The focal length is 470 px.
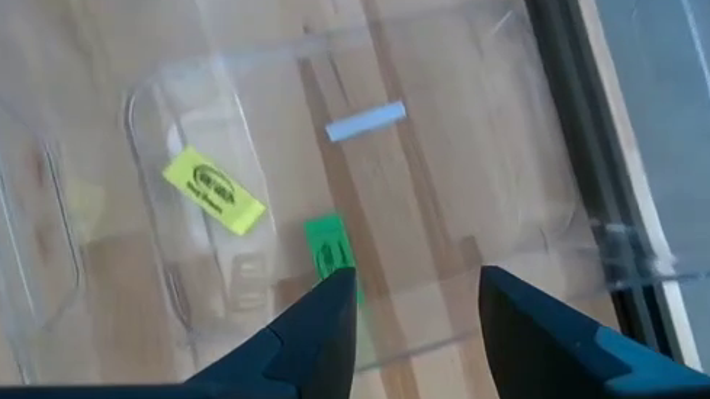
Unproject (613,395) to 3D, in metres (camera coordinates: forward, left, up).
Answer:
(0.055, -0.032, -0.024)

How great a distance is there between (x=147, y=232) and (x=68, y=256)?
0.04 meters

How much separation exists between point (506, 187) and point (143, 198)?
194 millimetres

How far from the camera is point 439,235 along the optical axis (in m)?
0.26

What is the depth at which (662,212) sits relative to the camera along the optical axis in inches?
10.62

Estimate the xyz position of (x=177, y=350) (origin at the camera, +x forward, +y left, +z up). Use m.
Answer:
(0.240, 0.089, -0.076)

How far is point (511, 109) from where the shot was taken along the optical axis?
0.27 m

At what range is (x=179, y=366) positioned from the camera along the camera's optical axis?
0.24m

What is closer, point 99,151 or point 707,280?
point 99,151

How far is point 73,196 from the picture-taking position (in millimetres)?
240

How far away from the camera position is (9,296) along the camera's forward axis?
0.23 m

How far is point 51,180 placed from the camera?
0.24 metres

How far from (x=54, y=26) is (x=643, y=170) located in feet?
1.10

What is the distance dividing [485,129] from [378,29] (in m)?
0.08

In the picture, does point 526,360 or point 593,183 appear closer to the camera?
point 526,360

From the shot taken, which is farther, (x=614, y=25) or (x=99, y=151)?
(x=614, y=25)

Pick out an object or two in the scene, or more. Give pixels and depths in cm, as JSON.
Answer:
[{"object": "yellow eraser", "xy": [215, 186], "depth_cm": 24.3}, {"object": "green eraser", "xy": [328, 250], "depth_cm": 24.6}]

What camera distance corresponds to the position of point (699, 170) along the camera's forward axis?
27.4 centimetres
